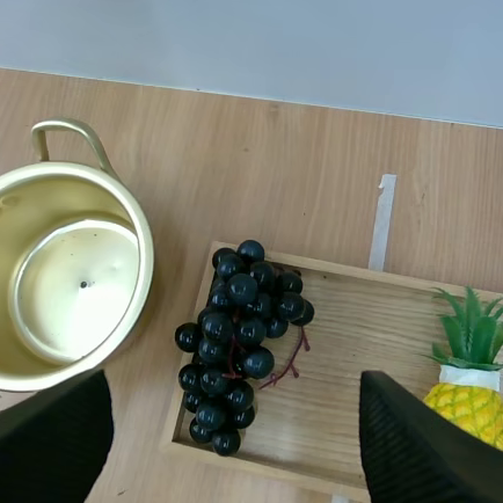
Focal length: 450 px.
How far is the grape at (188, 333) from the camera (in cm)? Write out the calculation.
Physical span ≈ 2.0 cm
Opposite edges: (188, 322), (188, 351)
Span in pixels = 351 - 322 = 29 px
Distance = focal length · physical span / span in pixels = 450 · 2.0 / 29 = 31.0 cm
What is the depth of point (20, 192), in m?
0.342
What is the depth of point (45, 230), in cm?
38.7
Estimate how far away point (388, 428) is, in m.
0.093
